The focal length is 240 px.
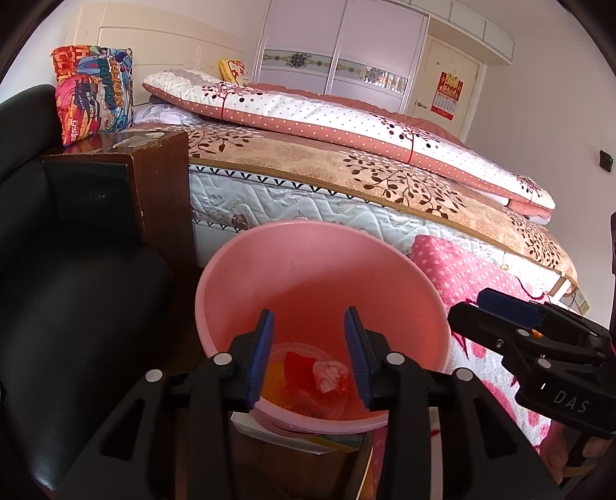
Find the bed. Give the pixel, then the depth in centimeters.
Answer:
[345, 180], 50.1 centimeters

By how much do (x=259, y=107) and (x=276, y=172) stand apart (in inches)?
12.06

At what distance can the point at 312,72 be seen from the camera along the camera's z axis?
205.1 cm

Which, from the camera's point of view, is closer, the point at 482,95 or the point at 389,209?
the point at 389,209

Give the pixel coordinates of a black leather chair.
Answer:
(58, 288)

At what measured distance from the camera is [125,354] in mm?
281

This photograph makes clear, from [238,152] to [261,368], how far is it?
541 mm

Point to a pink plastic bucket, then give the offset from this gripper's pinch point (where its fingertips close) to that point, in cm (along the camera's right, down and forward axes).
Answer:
(320, 269), offset (1.4, -1.4, 16.9)

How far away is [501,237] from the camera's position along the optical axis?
51.9 centimetres

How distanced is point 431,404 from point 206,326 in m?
0.137

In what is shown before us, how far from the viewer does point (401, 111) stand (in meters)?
2.199

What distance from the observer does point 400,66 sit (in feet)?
6.114

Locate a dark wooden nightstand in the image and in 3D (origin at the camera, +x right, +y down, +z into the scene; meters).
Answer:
(126, 184), at (-0.320, -0.121, 0.313)

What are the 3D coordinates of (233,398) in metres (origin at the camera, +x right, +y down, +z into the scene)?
(-0.024, 0.047, 0.064)

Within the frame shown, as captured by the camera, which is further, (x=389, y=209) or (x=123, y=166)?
(x=389, y=209)

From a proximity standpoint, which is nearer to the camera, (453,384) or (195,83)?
(453,384)

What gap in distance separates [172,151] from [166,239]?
0.191 m

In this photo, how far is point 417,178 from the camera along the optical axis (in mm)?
592

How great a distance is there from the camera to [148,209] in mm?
371

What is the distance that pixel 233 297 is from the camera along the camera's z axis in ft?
0.744

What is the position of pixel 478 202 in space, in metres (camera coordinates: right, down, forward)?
(0.545, -0.163, 0.607)
